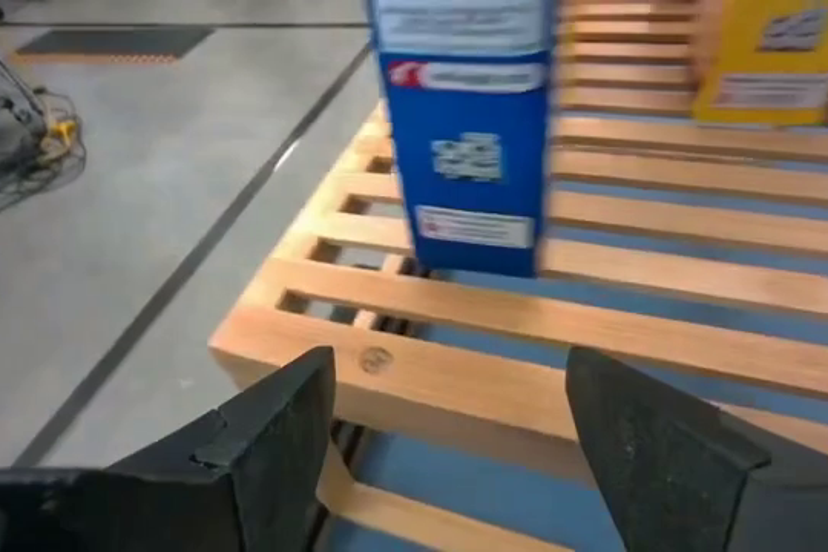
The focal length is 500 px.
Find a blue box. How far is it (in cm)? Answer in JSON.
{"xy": [462, 48], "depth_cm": 10.7}
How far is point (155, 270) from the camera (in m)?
1.761
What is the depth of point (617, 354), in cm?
13.6
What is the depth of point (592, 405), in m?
0.092
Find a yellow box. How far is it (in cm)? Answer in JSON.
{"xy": [790, 39], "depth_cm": 17.3}
